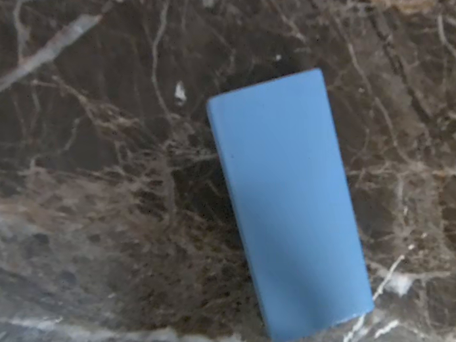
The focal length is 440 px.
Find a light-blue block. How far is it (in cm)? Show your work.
Pixel: (271, 120)
Edges: (262, 83), (326, 327)
Size in the image = sqrt((326 - 262)^2 + (327 - 83)^2) = 252 px
Actual size ≈ 6.0 cm
Distance from the camera = focal length * actual size / size in the image = 440 * 6.0 / 252 = 10.5 cm
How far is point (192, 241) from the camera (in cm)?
12.1
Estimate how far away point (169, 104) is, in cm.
11.6
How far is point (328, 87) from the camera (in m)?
0.123
